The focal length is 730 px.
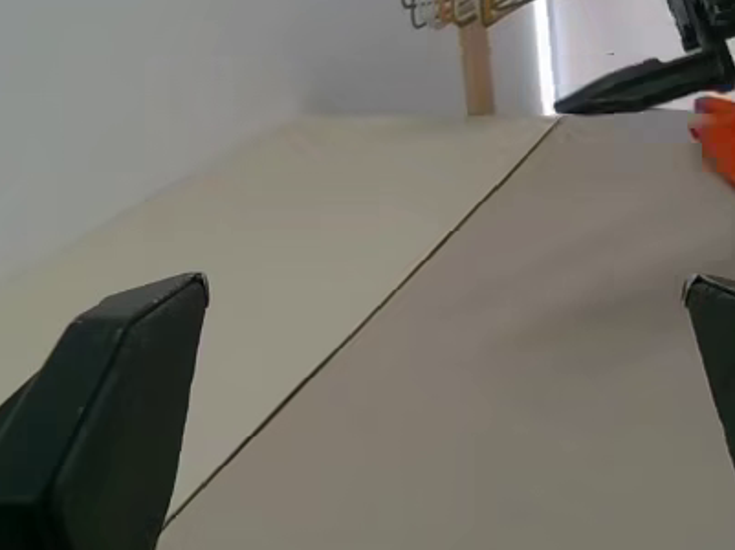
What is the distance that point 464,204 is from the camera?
649 mm

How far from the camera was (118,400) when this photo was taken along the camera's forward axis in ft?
0.231

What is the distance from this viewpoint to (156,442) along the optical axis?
0.082 metres

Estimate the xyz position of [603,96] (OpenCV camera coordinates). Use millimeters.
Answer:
(113, -86, 344)

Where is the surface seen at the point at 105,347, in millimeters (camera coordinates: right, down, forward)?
(-26, 7, 73)

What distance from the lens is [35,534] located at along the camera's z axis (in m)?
0.061

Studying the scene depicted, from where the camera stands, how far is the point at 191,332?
0.319 feet

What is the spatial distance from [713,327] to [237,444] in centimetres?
34.6

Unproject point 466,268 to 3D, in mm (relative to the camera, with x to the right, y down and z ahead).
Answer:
(74, -5, 541)

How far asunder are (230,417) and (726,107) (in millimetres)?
530

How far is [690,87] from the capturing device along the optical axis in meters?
0.335

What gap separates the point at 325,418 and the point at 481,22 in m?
0.480

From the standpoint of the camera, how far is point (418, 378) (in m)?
0.429

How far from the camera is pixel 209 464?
15.60 inches

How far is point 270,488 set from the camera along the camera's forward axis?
0.370 meters
